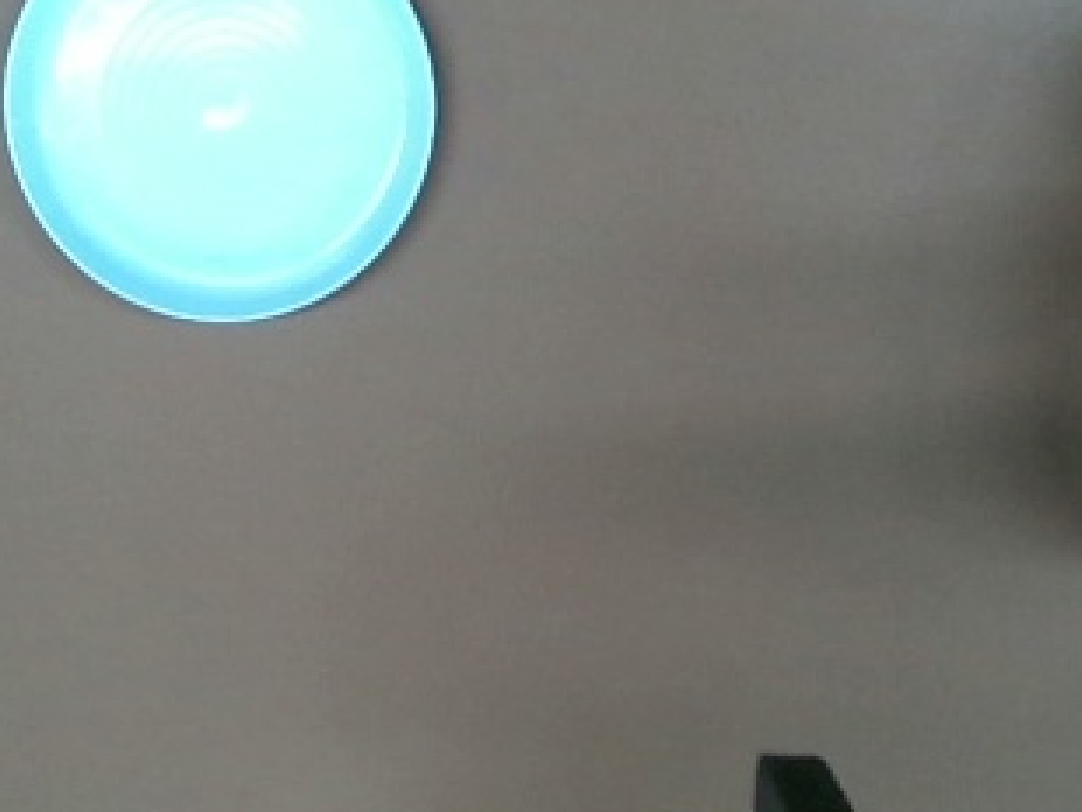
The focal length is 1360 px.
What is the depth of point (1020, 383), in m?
0.612
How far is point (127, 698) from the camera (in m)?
0.641
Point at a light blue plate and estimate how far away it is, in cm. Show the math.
Pixel: (222, 78)
Endpoints: (5, 103), (432, 103)
Size in the image = 432 - 5 = 427 px
Physical size ≈ 18.5 cm
Distance from the camera = focal length * physical size / size in the image = 1360 * 18.5 / 427 = 58.9 cm
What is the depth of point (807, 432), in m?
0.617
